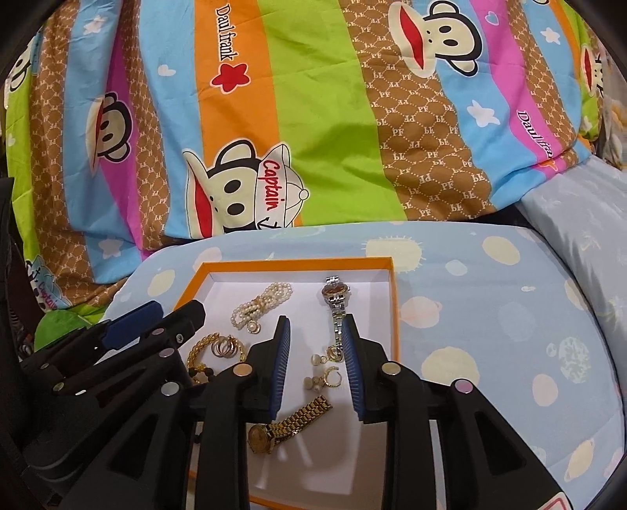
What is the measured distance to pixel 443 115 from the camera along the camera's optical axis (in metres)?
0.290

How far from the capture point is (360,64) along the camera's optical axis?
0.288 meters

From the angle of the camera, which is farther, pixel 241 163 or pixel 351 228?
pixel 241 163

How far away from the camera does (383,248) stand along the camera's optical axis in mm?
265

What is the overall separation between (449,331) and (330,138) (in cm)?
30.0

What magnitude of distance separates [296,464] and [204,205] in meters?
0.385

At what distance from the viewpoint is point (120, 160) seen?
40.2 centimetres

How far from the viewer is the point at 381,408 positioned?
2.49 inches

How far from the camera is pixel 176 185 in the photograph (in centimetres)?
38.2

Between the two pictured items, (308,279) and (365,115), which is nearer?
(308,279)

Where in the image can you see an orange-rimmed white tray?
[391, 298]

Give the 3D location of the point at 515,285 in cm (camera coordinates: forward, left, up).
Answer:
(18.6, -20.6, -2.2)

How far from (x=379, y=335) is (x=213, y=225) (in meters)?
0.322

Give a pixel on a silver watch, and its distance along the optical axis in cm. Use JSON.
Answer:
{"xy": [335, 302], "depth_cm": 21.6}

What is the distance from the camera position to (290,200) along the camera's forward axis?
366 millimetres

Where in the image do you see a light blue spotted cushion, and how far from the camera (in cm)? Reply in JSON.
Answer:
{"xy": [490, 314], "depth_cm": 17.5}

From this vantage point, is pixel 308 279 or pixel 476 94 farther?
pixel 476 94

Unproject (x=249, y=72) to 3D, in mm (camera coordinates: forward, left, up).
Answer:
(309, 113, 327)

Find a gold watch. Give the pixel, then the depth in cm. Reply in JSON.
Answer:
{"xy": [282, 426], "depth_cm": 14.2}

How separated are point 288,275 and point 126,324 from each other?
161 millimetres

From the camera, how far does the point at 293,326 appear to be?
0.699ft
